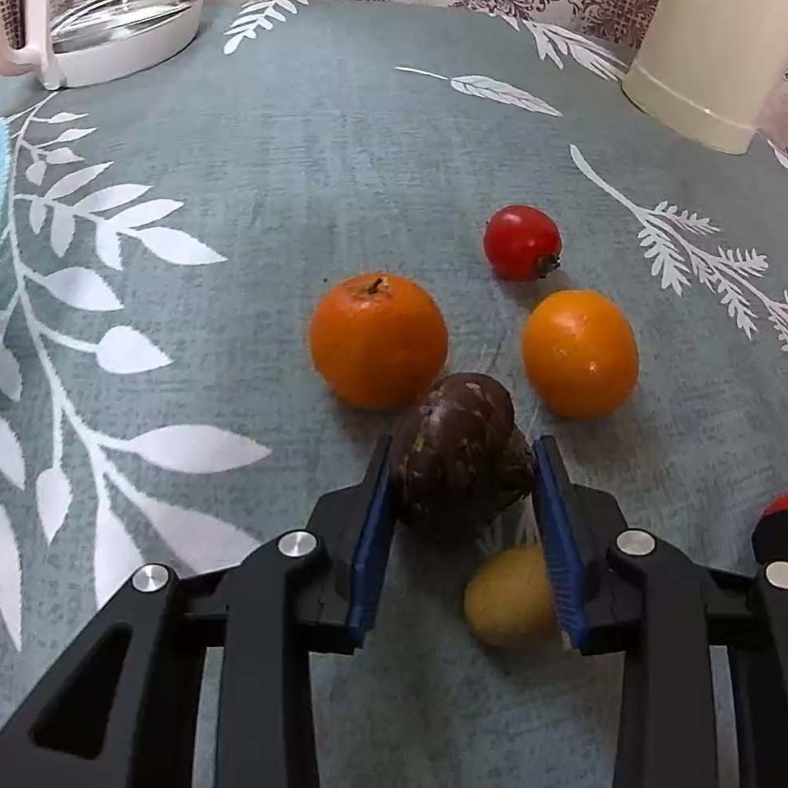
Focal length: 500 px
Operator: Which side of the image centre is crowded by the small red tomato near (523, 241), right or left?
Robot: Right.
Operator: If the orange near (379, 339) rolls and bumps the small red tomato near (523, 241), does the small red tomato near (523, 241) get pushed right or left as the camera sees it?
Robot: Right.
